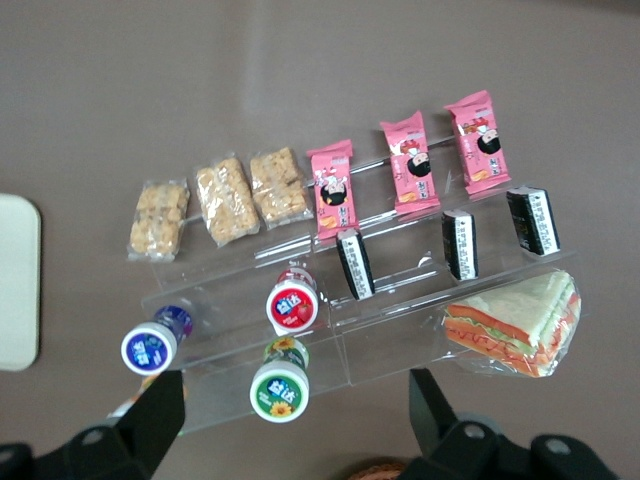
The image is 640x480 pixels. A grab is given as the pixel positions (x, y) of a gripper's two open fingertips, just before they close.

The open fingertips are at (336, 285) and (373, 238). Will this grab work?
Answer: Yes

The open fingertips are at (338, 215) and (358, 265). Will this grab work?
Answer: No

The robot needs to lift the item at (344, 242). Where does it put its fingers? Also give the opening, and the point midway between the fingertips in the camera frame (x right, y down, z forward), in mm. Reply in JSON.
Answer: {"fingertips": [[333, 267], [375, 255]], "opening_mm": 51, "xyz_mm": [35, 25, 457]}

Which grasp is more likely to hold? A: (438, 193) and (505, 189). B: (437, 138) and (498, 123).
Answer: B

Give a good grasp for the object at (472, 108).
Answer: [[442, 155], [503, 143]]

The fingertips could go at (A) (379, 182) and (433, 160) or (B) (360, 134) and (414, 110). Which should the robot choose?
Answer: A

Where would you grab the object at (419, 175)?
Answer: [[380, 174], [431, 161]]

